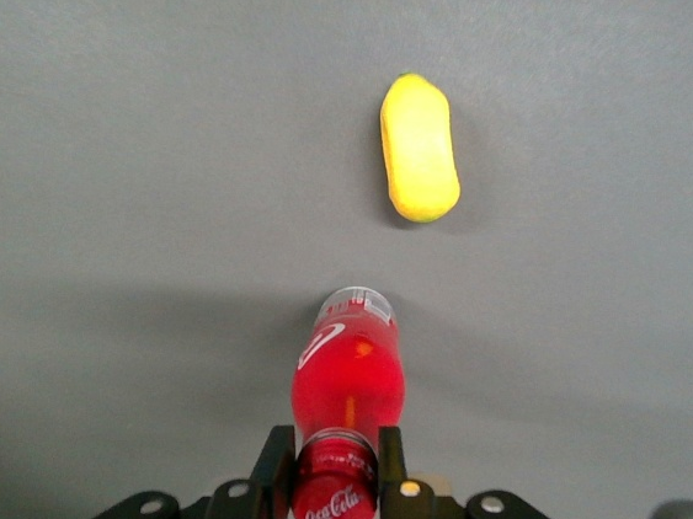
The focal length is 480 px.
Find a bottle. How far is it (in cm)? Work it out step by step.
Location: (348, 381)
Opposite edges: (294, 413), (400, 413)
Size in the image = 400 - 294 = 106 px
Real size ≈ 4.1 cm
Distance from the camera = focal length · real size / size in the image = 480 · 4.1 / 106 = 18.6 cm
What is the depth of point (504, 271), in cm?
32.7
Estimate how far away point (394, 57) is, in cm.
29.4
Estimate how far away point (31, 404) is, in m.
0.354
